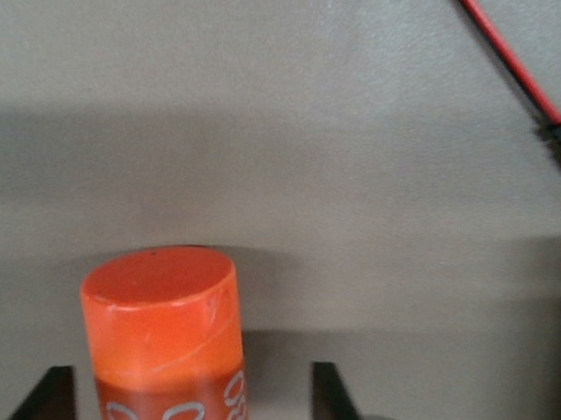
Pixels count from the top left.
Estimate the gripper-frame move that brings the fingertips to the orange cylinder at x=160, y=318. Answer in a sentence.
In the tool frame, the orange cylinder at x=160, y=318 is offset from the fingertips by 0.6 cm left, 3.4 cm up and 3.5 cm back.

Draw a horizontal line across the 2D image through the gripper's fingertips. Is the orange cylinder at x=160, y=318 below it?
No.

